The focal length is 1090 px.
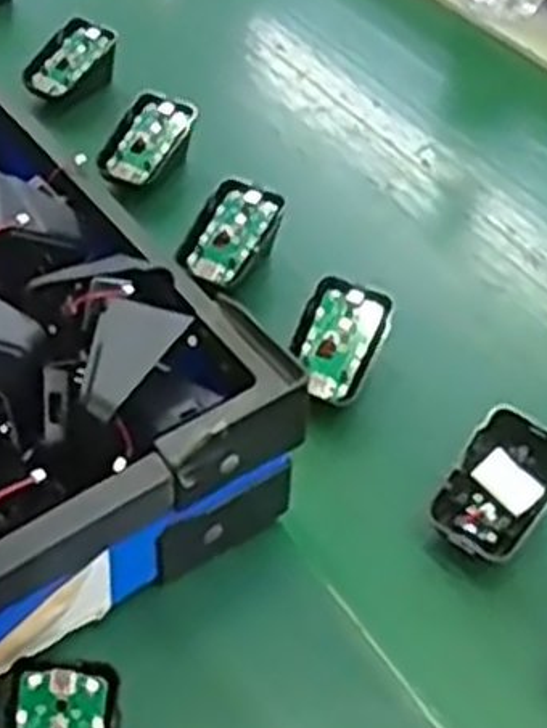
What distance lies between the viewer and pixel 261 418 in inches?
17.44

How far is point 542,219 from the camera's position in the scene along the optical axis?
2.336 ft

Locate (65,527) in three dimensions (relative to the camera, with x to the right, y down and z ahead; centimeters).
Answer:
(-7.9, 6.2, 41.6)

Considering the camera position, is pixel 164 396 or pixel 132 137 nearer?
pixel 164 396

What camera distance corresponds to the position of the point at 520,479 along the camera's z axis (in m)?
0.526

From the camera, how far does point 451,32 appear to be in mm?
871

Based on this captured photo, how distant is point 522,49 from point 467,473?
435 mm

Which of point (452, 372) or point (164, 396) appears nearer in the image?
point (164, 396)

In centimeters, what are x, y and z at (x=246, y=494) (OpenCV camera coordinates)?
(-1.2, 5.6, 47.8)

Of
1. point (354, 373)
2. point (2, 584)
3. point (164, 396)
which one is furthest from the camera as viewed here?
point (354, 373)

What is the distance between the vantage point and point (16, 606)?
0.424 m

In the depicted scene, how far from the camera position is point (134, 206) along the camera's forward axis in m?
0.688

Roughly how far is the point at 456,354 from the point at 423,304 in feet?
0.120

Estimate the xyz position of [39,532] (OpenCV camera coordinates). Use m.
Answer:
(-0.089, 0.064, 0.414)

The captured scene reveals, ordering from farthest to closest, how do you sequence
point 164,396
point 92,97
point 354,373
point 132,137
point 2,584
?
point 92,97, point 132,137, point 354,373, point 164,396, point 2,584

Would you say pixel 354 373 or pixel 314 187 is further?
pixel 314 187

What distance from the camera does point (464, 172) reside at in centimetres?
73.3

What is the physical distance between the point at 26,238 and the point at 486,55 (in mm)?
475

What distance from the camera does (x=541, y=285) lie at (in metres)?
0.656

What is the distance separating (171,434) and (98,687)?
0.099 meters

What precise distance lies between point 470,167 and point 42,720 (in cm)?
47.8

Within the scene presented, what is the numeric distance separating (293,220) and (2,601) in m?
0.331

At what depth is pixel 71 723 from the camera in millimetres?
410
